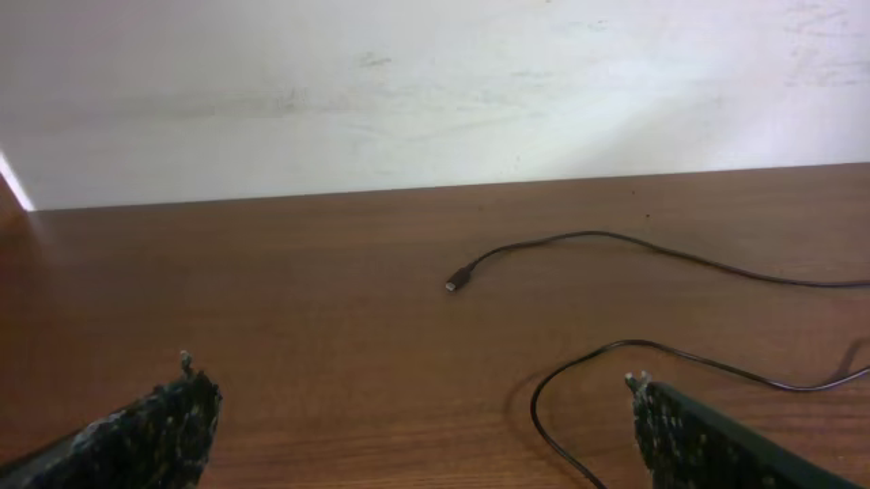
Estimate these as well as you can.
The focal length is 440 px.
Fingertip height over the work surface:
16.9 centimetres
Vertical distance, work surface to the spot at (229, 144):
7.8 centimetres
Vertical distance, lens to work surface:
24.6 centimetres
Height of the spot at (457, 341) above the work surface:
0.0 centimetres
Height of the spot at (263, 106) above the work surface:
12.4 centimetres
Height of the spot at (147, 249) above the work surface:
0.0 centimetres
